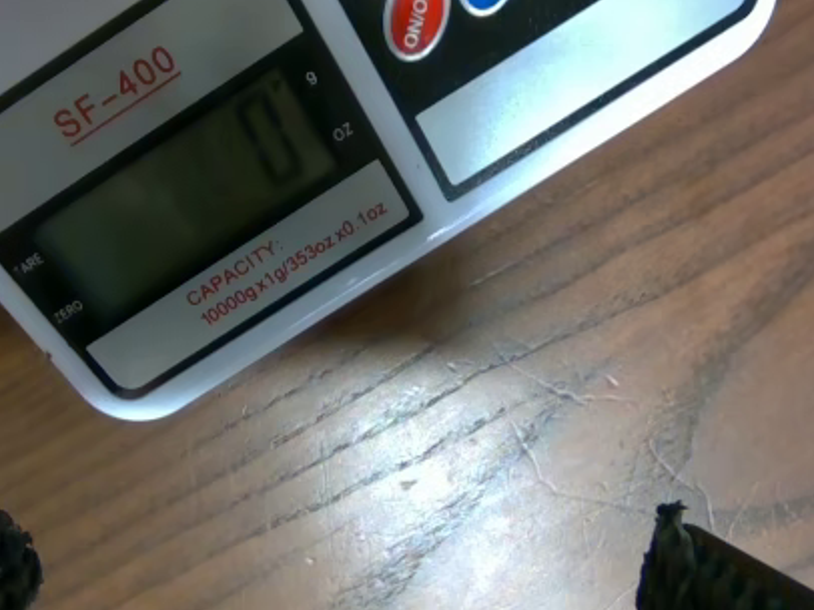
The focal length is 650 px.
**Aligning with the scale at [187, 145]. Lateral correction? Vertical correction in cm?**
Left 2.6 cm, up 5.1 cm

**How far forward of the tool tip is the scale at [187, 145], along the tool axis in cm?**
Roughly 4.4 cm

